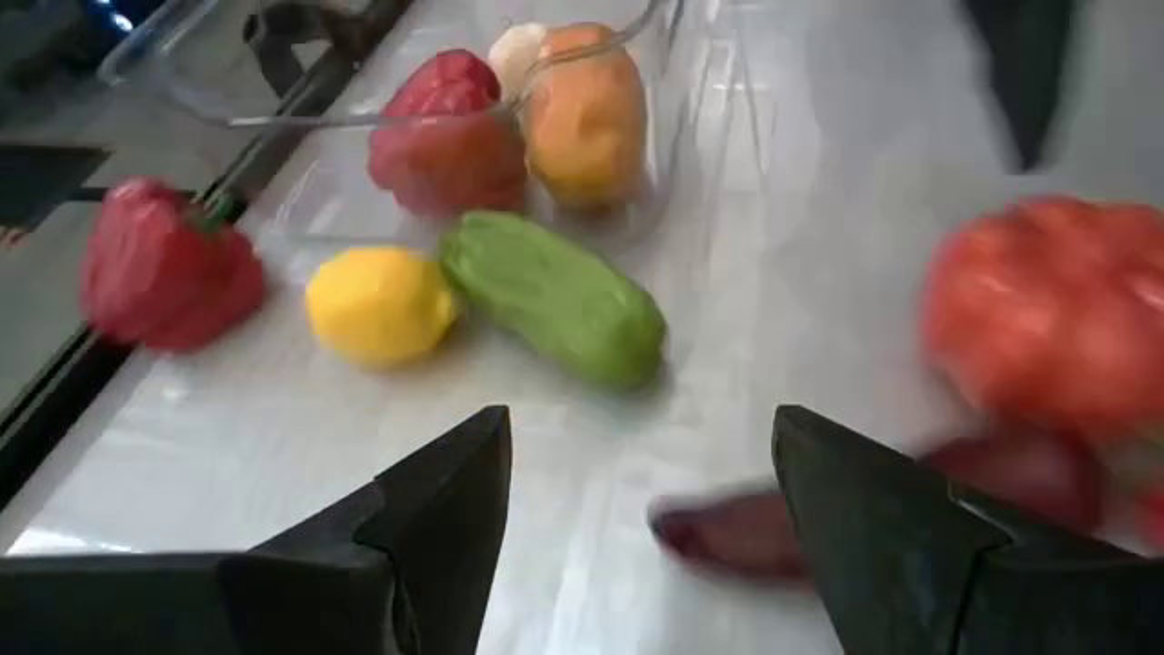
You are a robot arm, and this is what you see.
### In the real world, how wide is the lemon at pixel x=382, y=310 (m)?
0.063 m

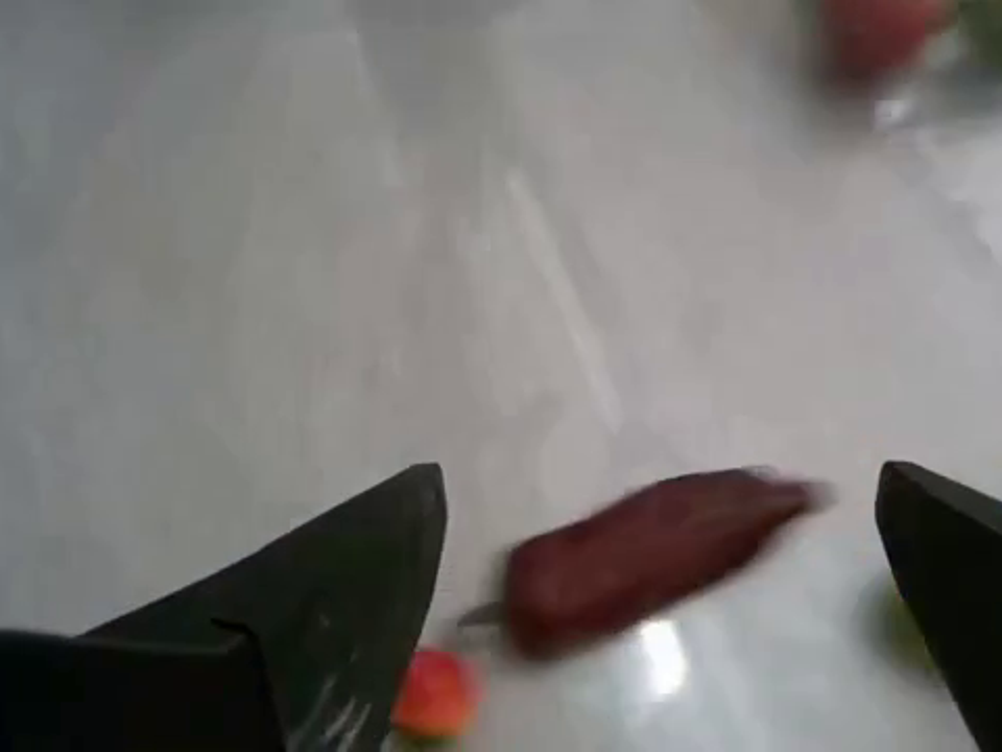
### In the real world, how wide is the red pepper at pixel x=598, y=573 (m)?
0.041 m

